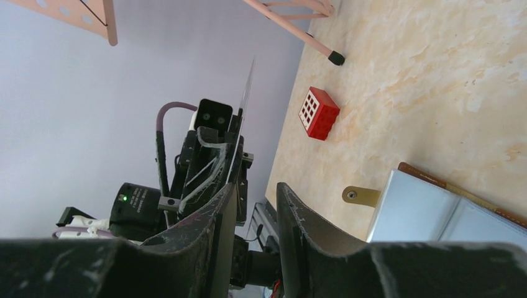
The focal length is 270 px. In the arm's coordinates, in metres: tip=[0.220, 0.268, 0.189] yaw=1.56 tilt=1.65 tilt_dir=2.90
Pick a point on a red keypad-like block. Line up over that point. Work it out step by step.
Red keypad-like block: pixel (319, 110)
Where the gripper would land: (494, 250)
Error right in the image ≈ -0.066 m
Error up in the image ≈ 0.300 m
Image right, in the arm's axes = (cos(yaw), sin(yaw)) = (cos(1.56), sin(1.56)) = (0.011, 1.000)
Image up, in the arm's axes = (-sin(yaw), cos(yaw)) = (-1.000, 0.011)
Move = error right × image right + error up × image up = -0.066 × (0.011, 1.000) + 0.300 × (-1.000, 0.011) = (-0.301, -0.063) m
Target = tip + move = (0.220, 0.268) + (-0.301, -0.063) = (-0.081, 0.205) m
Length of the move = √((-0.301)² + (-0.063)²) = 0.308 m
Lined up already (within 0.02 m)? 0.308 ≥ 0.02, so no
